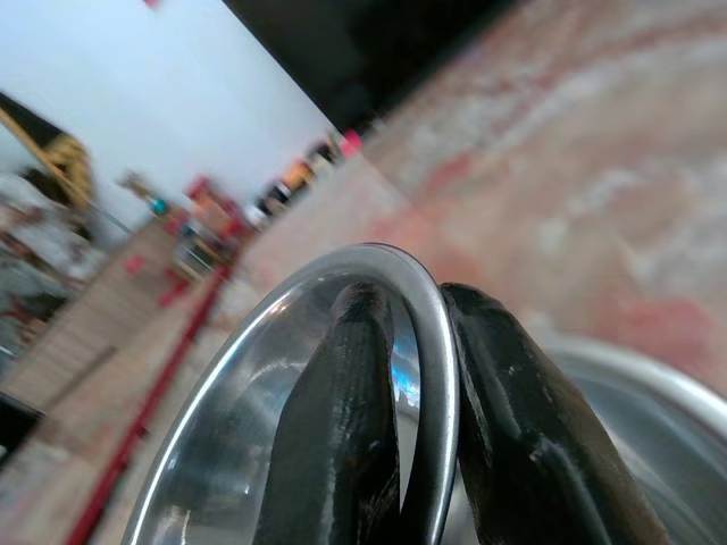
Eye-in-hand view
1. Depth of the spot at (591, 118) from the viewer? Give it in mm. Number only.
326
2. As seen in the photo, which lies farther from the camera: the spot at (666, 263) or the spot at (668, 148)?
spot at (668, 148)
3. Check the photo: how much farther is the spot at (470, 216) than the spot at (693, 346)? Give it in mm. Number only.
188
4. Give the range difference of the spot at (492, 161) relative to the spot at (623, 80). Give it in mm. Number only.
61
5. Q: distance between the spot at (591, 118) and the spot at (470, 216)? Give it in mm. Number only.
108
